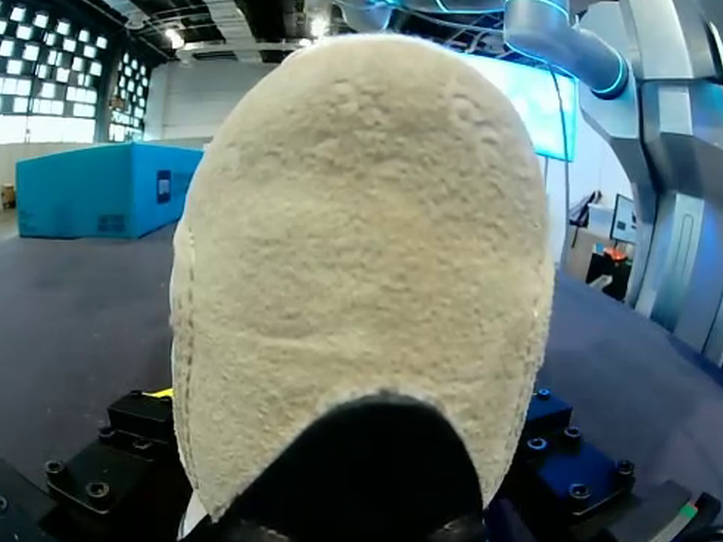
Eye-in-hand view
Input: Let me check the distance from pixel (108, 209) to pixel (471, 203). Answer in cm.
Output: 47.5 cm
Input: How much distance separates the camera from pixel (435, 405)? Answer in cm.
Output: 4.4 cm
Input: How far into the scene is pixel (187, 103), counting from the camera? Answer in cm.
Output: 514.7 cm
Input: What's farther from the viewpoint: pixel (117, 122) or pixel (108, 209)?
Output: Pixel (117, 122)
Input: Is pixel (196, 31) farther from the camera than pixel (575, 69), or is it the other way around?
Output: Pixel (196, 31)
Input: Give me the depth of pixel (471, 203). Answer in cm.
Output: 4.7 cm
